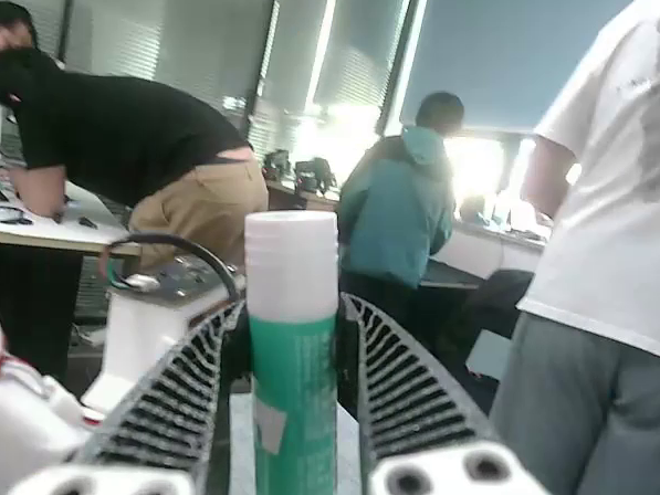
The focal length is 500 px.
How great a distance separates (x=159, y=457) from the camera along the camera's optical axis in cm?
8.4

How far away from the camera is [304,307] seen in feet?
0.394

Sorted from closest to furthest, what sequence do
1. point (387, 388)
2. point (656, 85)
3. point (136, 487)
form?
point (136, 487)
point (387, 388)
point (656, 85)

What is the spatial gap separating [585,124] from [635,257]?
0.214 meters

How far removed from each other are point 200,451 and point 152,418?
1.2 centimetres

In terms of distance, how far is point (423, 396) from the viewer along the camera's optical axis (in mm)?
98

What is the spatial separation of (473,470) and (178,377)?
5.8 cm

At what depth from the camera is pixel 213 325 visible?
0.394ft

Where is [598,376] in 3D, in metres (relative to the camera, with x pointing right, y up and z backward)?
(0.359, -0.172, -0.680)

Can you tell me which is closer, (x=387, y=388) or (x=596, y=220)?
(x=387, y=388)

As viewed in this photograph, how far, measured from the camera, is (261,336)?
0.123 m

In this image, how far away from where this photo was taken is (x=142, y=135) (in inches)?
43.37

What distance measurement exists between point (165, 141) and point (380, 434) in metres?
1.106

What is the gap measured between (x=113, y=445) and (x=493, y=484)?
0.061 metres

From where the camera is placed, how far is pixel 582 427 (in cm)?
70.1

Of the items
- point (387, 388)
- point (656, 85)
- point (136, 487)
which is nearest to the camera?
point (136, 487)

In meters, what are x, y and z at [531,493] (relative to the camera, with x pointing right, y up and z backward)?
(0.029, -0.036, -0.074)

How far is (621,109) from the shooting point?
0.665m

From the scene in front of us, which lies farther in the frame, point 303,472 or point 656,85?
point 656,85

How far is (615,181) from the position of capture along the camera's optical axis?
0.678m

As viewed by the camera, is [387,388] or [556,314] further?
[556,314]

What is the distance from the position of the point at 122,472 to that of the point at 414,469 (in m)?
0.044

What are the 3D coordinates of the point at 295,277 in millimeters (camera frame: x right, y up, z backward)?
(-8, -7, -119)
